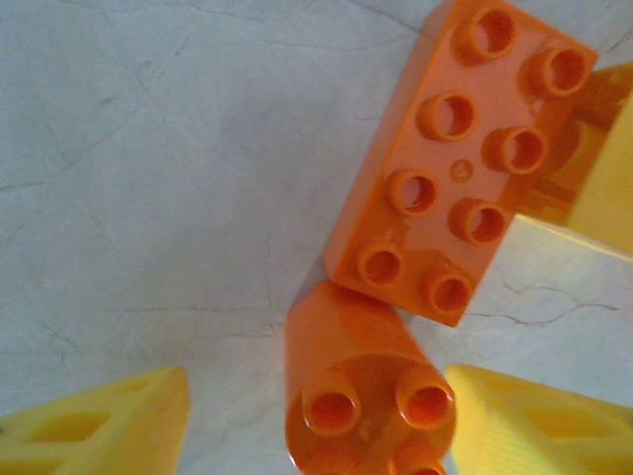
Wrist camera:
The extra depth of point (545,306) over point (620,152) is four centimetres.
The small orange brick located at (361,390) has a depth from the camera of seven centimetres.
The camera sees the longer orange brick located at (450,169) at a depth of eight centimetres.
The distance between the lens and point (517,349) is eleven centimetres.
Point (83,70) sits nine centimetres from the camera.
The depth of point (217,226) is ten centimetres.
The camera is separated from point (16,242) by nine centimetres.
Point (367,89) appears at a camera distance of nine centimetres.
